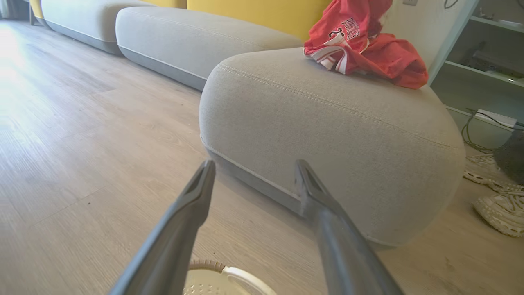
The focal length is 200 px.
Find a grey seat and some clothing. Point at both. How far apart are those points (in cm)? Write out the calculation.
Grey seat: at (328, 135), depth ≈ 36.7 cm
Clothing: at (368, 49), depth ≈ 41.2 cm
Gap in the image plane ≈ 20.9 cm
Depth gap = 41.2 - 36.7 = 4.5 cm
Straight-line distance = sqrt(gap in the image plane^2 + depth gap^2) = sqrt(20.9^2 + 4.5^2) = 21.4 cm
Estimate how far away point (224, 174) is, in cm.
64.2
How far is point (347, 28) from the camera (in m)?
0.416
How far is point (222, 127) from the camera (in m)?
0.492
